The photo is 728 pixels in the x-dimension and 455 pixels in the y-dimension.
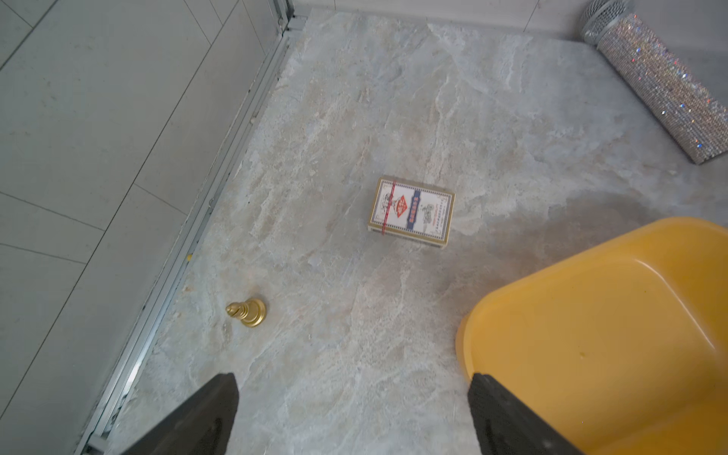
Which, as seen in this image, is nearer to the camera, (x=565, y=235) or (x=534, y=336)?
(x=534, y=336)

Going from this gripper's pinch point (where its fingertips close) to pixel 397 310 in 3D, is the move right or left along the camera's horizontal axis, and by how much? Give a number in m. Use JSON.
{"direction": "right", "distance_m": 0.045}

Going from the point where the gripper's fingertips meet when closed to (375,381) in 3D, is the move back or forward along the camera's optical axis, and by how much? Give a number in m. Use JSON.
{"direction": "forward", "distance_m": 0.155}

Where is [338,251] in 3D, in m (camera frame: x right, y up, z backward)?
(-0.019, -0.015, -0.292)

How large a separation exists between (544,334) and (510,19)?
399mm

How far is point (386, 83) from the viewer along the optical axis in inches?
14.10

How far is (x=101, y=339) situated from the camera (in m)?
0.297

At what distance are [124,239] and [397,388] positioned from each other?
339mm

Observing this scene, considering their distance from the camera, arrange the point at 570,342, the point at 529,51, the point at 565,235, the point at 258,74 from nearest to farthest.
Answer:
1. the point at 570,342
2. the point at 565,235
3. the point at 529,51
4. the point at 258,74

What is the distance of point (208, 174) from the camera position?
367 mm

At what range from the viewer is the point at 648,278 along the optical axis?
0.811ft

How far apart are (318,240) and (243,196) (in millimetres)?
116

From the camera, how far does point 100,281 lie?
0.924 ft

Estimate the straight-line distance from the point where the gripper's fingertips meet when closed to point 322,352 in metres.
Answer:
0.180

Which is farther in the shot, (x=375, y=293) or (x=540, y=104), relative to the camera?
(x=540, y=104)

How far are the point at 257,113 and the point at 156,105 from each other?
0.119 m

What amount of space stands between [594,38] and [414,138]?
10.42 inches

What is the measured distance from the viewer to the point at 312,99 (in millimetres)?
362

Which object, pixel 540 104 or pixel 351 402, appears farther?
pixel 540 104

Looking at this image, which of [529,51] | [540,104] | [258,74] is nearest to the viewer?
[540,104]

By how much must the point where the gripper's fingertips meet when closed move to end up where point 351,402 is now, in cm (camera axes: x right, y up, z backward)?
(-0.3, -9.8, -15.2)

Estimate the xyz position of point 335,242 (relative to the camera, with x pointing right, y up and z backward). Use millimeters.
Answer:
(-22, -5, -295)

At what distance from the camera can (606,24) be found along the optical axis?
315 mm

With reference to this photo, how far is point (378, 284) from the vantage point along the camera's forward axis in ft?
0.908

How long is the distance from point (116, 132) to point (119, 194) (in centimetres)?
6.1

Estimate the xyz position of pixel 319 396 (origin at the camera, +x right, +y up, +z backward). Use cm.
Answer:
(-3.4, -14.5, -25.1)

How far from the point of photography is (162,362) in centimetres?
27.5
